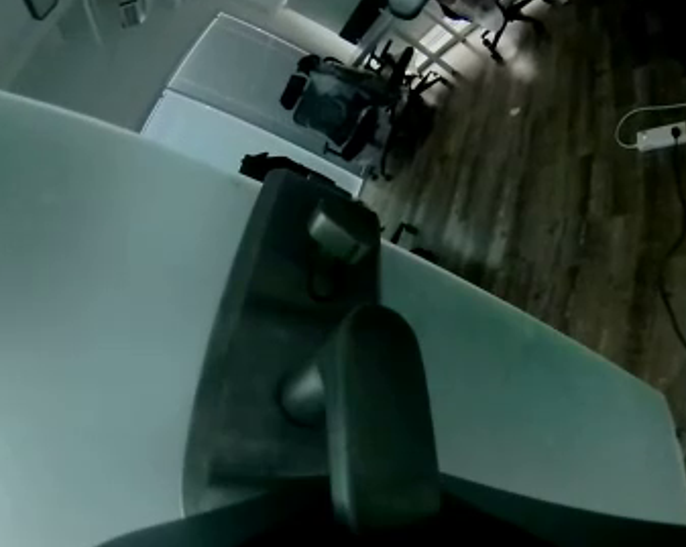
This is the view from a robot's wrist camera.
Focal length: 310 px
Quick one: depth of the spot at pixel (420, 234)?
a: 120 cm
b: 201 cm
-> b
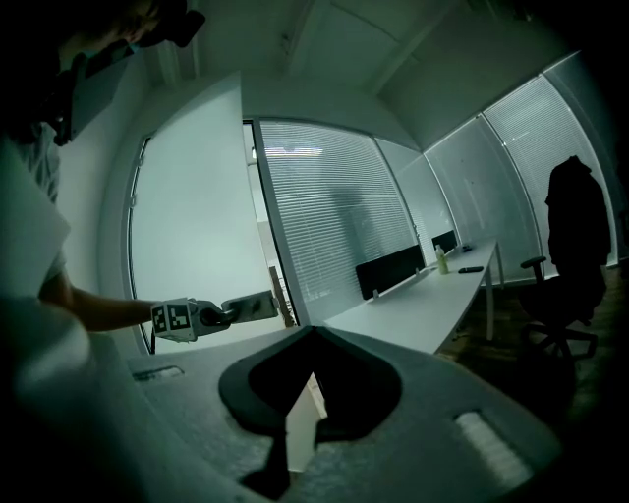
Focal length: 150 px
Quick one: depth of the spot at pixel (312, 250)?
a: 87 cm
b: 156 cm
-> a
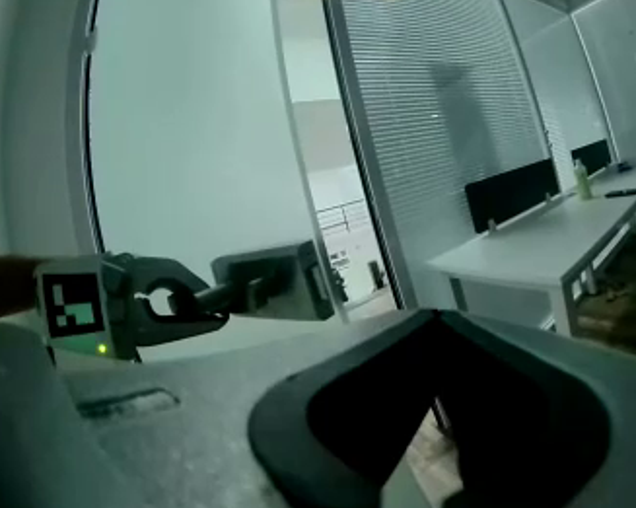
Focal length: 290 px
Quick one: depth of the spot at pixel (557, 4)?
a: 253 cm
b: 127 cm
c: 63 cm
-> b
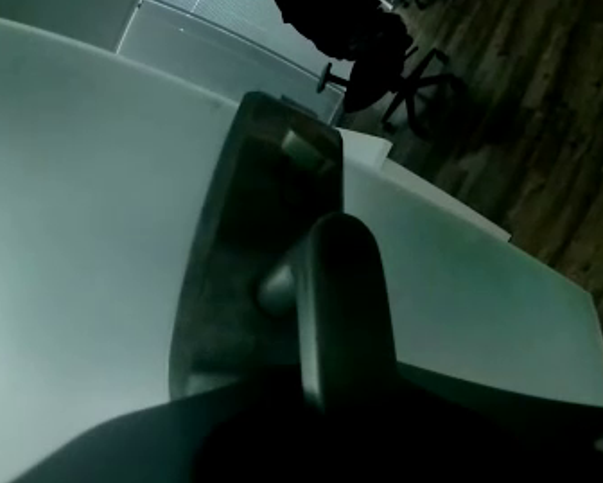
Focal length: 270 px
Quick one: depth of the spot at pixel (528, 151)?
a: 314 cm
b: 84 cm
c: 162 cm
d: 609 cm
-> b
